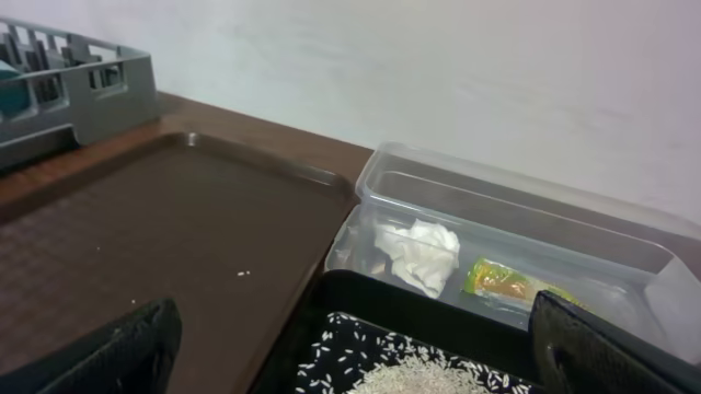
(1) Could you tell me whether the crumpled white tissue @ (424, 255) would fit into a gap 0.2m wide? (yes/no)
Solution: Yes.
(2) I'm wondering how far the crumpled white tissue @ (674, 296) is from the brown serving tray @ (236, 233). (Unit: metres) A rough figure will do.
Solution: 0.44m.
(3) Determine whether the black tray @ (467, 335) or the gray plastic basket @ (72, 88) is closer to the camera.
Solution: The black tray.
